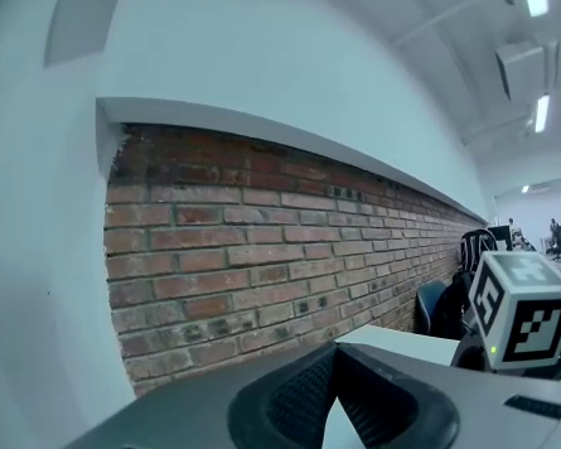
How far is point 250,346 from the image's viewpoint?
0.481 metres

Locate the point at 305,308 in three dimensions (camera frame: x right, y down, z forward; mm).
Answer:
(74, 272, 579)

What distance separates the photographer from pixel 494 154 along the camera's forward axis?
242.8cm

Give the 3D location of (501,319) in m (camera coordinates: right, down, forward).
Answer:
(0.152, 0.064, 0.066)

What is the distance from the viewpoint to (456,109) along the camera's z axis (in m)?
1.942

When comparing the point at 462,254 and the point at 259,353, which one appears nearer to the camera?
the point at 259,353

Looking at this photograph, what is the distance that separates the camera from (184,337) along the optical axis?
42.6 centimetres

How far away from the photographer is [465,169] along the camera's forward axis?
1.763 metres

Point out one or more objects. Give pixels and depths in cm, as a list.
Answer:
- brick wall (240, 261): 53.7 cm

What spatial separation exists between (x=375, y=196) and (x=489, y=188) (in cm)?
456.9

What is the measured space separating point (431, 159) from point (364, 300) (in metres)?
1.131

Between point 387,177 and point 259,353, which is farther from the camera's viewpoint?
point 387,177

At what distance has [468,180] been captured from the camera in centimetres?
171.0

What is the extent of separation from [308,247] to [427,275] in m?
0.963

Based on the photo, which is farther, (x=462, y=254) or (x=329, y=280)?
(x=462, y=254)

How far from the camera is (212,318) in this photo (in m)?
0.466

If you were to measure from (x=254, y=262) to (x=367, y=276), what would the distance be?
49.1 centimetres

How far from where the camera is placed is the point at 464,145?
2261 mm
